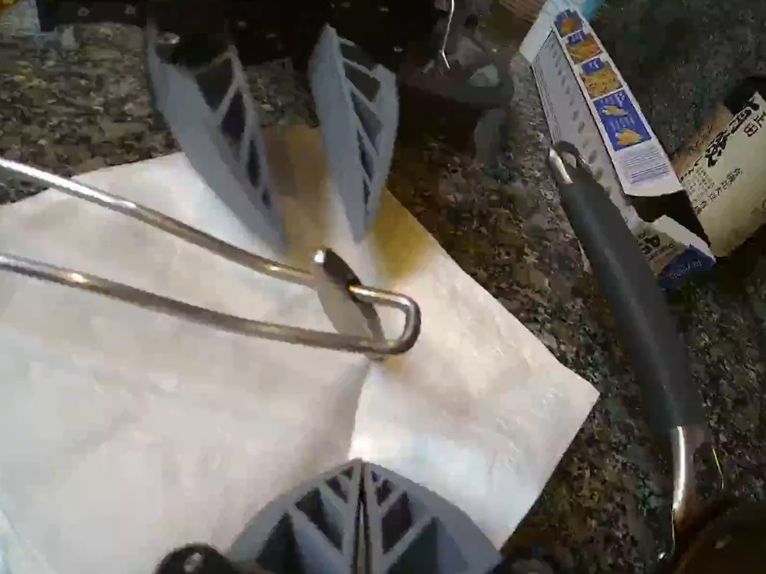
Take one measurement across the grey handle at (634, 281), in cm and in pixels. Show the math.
Real size ~ 2.3 cm
Edges: (604, 294), (652, 275)
Size in the image = sqrt((652 - 604)**2 + (294 - 275)**2) = 52 px
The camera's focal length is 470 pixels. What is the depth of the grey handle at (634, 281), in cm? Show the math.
Distance from the camera = focal length * real size / size in the image = 470 * 2.3 / 52 = 20.8 cm
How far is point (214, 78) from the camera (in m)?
0.130
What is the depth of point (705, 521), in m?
0.166
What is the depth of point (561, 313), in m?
0.265
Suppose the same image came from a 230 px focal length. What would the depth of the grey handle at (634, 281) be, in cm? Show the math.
Distance from the camera = focal length * real size / size in the image = 230 * 2.3 / 52 = 10.2 cm
